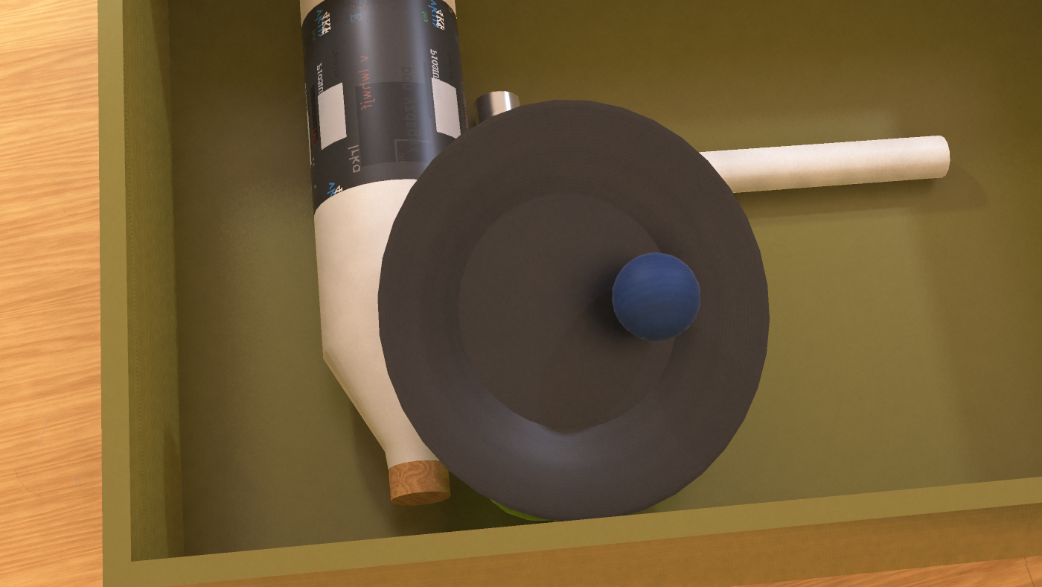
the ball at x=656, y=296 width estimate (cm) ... 4.2
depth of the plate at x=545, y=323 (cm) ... 68.4
